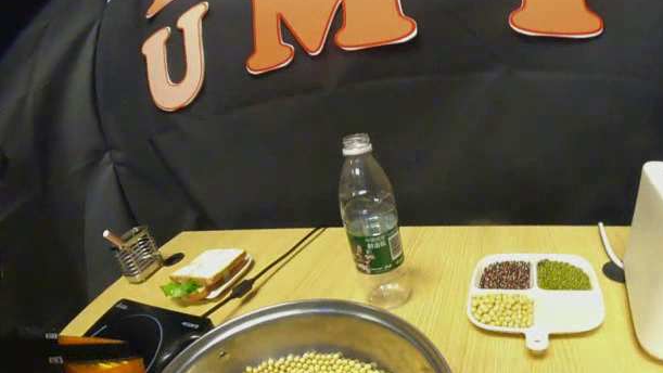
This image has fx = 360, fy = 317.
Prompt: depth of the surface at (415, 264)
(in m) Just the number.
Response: 0.500

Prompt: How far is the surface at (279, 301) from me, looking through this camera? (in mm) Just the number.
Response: 488

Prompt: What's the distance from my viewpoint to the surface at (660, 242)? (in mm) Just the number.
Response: 196

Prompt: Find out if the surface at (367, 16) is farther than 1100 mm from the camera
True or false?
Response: false

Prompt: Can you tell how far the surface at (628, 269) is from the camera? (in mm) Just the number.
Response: 280

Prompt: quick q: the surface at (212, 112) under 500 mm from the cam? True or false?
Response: false

